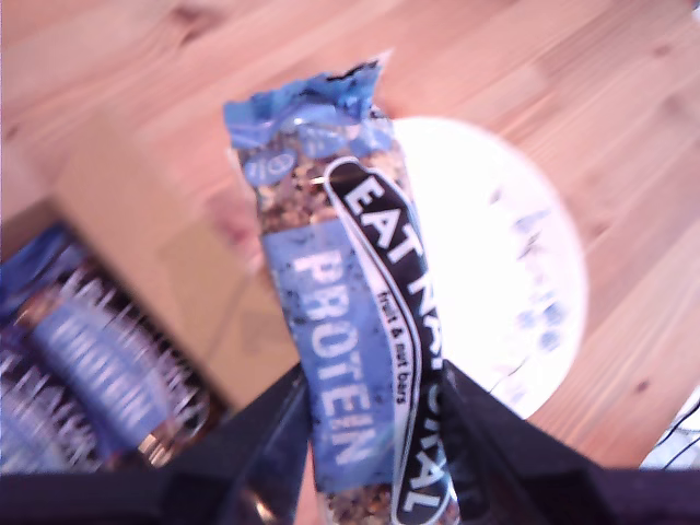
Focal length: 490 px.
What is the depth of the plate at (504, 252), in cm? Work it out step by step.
Actual span ~ 18.2 cm
Opposite edges: (475, 127), (536, 410)
Span in pixels = sqrt((536 - 475)**2 + (410 - 127)**2) = 289 px
Distance from the camera = focal length * actual span / span in pixels = 490 * 18.2 / 289 = 30.9 cm
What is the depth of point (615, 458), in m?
0.339
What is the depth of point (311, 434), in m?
0.119
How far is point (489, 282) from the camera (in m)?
0.335
